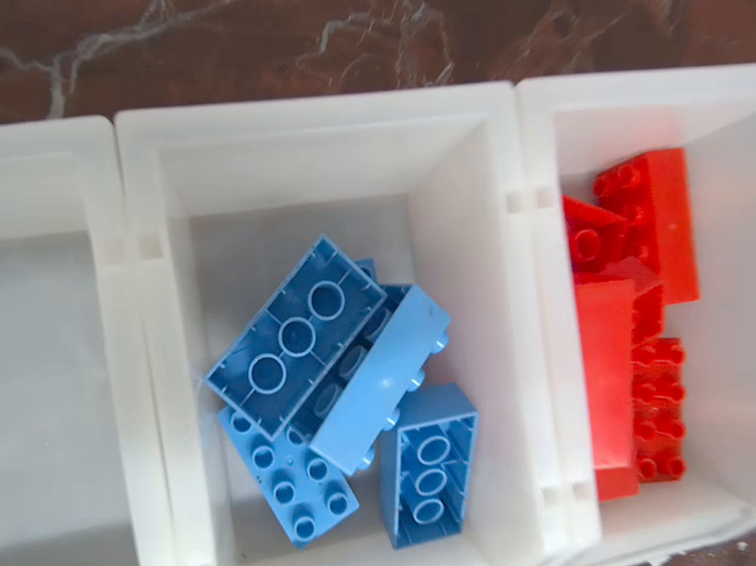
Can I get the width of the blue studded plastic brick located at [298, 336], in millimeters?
32 millimeters
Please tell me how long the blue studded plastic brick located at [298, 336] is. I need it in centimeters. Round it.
7 centimeters
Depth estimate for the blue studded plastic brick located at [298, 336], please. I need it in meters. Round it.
0.18 meters
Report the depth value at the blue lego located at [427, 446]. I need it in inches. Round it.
7 inches
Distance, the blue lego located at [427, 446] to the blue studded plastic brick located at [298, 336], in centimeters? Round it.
7 centimeters
